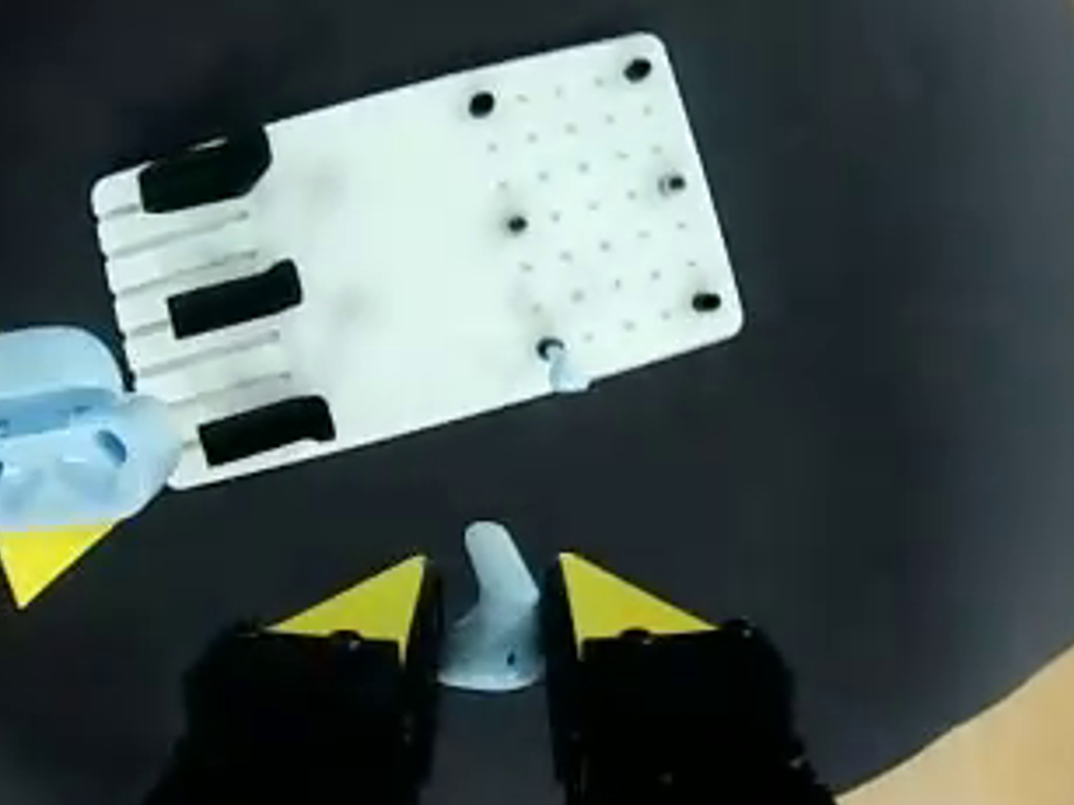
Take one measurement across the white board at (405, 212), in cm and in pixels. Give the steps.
Physical size ≈ 15.6 cm
Edge pixels: (378, 96), (453, 417)
Size in pixels = sqrt((453 - 378)^2 + (417 - 96)^2) = 330 px
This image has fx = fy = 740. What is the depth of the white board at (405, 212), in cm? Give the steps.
Distance = focal length * physical size / size in pixels = 740 * 15.6 / 330 = 35.0 cm
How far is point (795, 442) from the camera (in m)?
0.367
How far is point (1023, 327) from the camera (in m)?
0.387
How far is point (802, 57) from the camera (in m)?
0.372
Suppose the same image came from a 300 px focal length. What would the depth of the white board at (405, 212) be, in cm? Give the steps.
Distance = focal length * physical size / size in pixels = 300 * 15.6 / 330 = 14.2 cm
